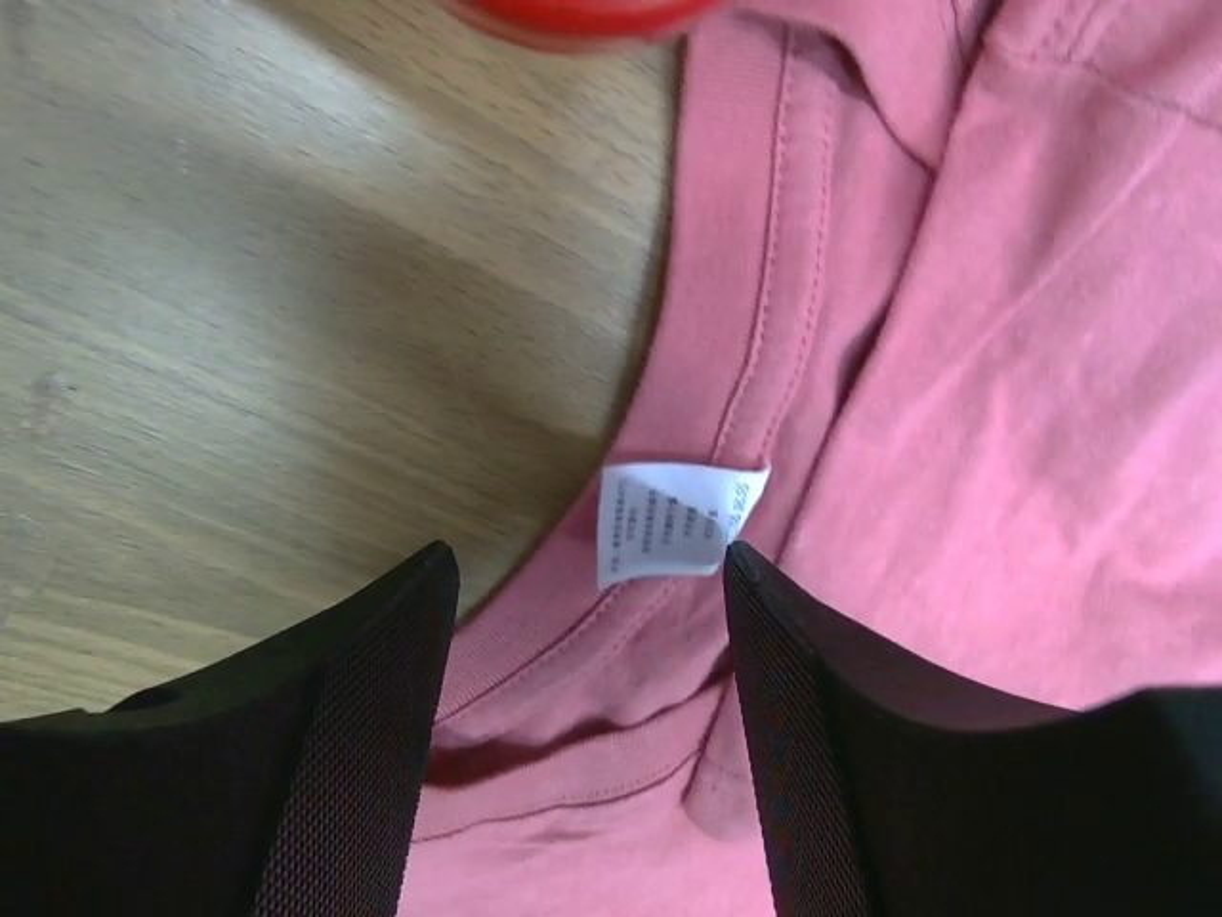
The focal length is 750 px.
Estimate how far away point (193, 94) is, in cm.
11.6
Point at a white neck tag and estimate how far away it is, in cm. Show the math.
Pixel: (669, 520)
Edge pixels: (598, 526), (741, 526)
Size in the image = 741 − 598 = 143 px
Physical size ≈ 3.0 cm
Depth = focal length × physical size / size in the image = 750 × 3.0 / 143 = 15.7 cm
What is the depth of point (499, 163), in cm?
12.9
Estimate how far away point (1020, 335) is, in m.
0.151
